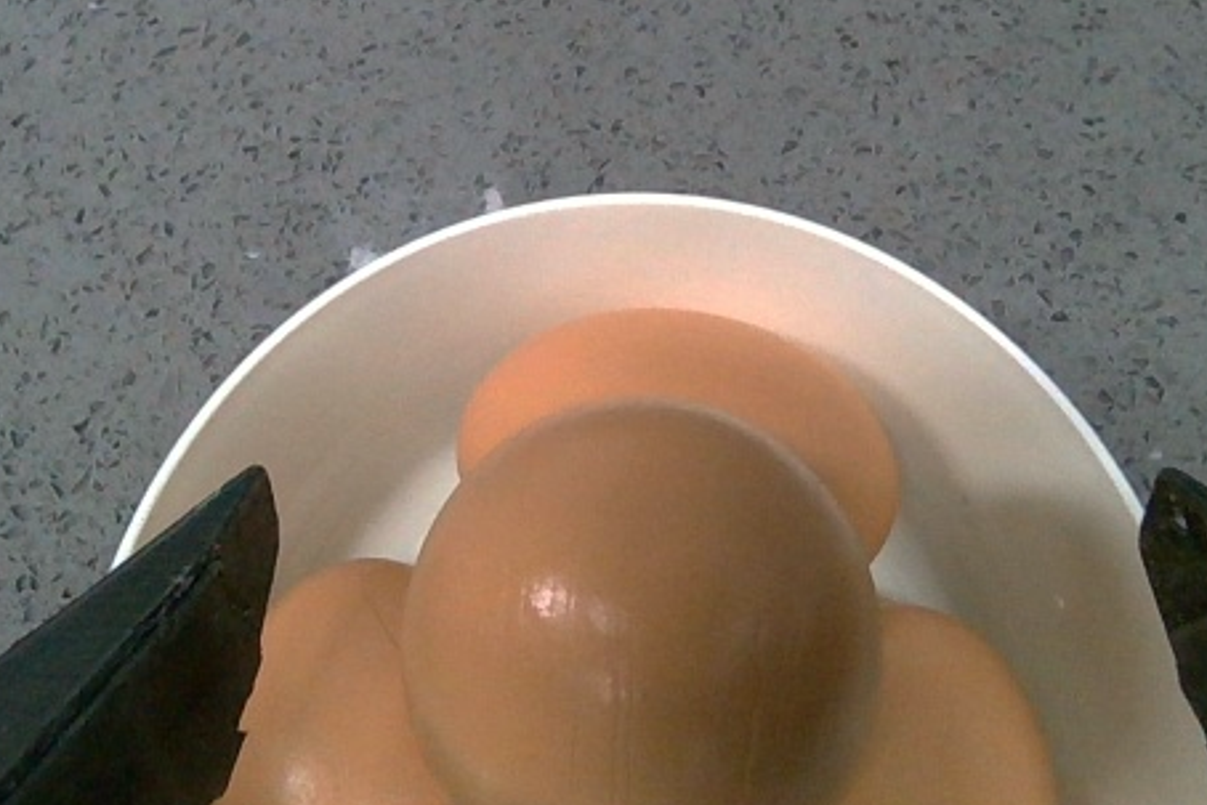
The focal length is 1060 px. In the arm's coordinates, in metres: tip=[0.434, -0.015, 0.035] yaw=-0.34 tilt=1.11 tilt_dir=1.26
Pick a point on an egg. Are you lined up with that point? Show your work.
Egg: pixel (642, 646)
Spot straight below the gripper: (689, 498)
Gap right in the picture ~ -0.004 m
Gap up in the picture ~ -0.017 m
Picture right, in the arm's axes = (cos(yaw), sin(yaw)) = (cos(-0.34), sin(-0.34)) = (0.943, -0.333)
Picture up, in the arm's axes = (-sin(yaw), cos(yaw)) = (0.333, 0.943)
Move = gap right * picture right + gap up * picture up = -0.004 * (0.943, -0.333) + (-0.017) * (0.333, 0.943) = (-0.009, -0.015) m
Goal = tip + move = (0.434, -0.015) + (-0.009, -0.015) = (0.425, -0.030) m
Distance to move = sqrt((-0.009)**2 + (-0.015)**2) = 0.017 m
Lined up (within 0.02 m)? 0.017 < 0.02, so yes
